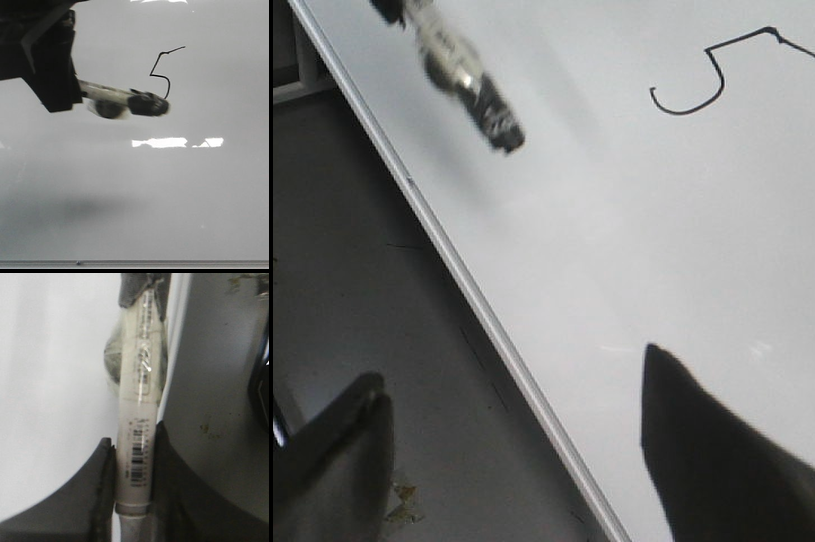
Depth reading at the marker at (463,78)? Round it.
That's 26 cm.
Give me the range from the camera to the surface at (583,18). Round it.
I'd estimate 40 cm.
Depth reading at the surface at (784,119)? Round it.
34 cm, roughly.
